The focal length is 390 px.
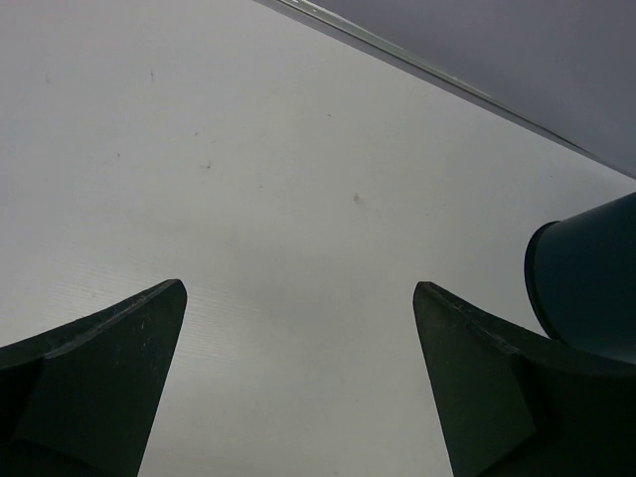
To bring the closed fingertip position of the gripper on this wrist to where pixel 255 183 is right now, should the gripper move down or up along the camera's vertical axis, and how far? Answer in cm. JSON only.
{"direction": "up", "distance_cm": 9.0}

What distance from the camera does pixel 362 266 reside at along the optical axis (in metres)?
0.478

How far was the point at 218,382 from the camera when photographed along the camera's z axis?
379 millimetres

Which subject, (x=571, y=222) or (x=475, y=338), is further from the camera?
(x=571, y=222)

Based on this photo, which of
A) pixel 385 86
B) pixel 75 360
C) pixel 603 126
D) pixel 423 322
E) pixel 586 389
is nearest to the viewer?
pixel 586 389

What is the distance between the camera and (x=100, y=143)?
41.4 cm

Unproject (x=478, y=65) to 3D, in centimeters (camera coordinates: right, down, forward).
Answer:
(27.2, -29.7, 63.6)

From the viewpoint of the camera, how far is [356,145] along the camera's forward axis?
1.761ft

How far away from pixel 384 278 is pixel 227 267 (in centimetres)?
19.3

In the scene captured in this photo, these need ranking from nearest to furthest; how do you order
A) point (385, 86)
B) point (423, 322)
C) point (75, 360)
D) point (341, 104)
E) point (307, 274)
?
point (75, 360)
point (423, 322)
point (307, 274)
point (341, 104)
point (385, 86)

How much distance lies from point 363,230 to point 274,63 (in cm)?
26.2

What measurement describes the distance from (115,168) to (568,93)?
27.93 inches

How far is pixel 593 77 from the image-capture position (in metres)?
0.616

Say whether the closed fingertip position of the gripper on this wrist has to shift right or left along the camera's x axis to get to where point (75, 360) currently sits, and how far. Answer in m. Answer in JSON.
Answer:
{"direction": "left", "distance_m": 0.047}

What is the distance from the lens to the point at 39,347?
8.3 cm

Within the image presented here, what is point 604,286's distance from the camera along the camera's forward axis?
1.545 ft

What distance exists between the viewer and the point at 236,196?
450 millimetres

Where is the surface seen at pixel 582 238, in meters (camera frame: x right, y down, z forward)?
(0.356, -0.008, 0.509)

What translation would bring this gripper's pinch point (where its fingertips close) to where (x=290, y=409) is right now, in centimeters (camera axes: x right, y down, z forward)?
(-1.8, 15.1, 24.5)

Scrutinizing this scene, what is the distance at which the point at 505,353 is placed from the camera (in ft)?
0.259

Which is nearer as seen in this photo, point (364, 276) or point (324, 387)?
point (324, 387)

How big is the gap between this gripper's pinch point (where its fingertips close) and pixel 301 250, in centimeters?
30.7

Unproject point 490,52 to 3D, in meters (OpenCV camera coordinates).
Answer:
(0.280, -0.306, 0.610)

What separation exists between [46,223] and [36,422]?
366 millimetres

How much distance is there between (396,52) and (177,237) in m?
0.464

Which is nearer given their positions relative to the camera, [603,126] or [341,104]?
[341,104]

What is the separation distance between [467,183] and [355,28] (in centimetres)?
29.9
